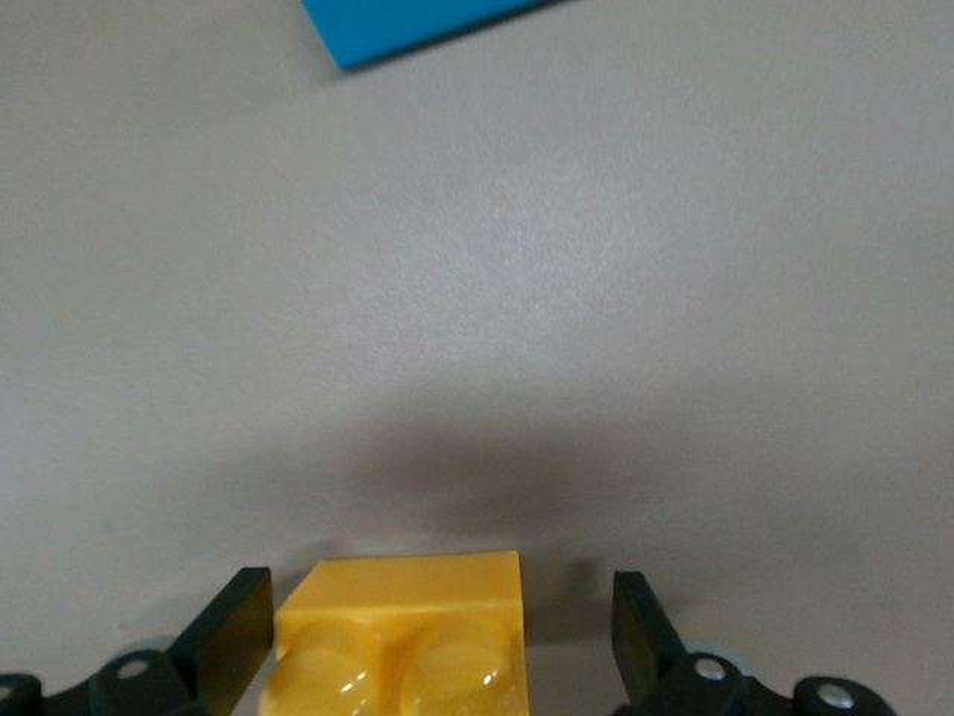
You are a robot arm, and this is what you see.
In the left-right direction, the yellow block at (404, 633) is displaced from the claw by 0.9 centimeters left.
